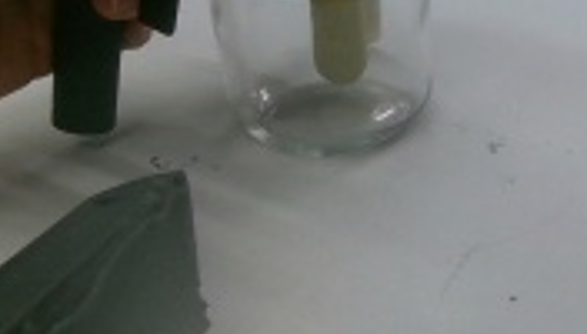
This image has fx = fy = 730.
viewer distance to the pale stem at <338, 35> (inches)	10.2
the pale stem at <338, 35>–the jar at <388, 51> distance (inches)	0.9
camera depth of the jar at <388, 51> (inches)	10.6
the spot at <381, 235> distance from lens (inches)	9.3
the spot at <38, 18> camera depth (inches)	11.7
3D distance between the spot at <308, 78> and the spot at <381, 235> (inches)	2.7
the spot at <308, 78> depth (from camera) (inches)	10.6
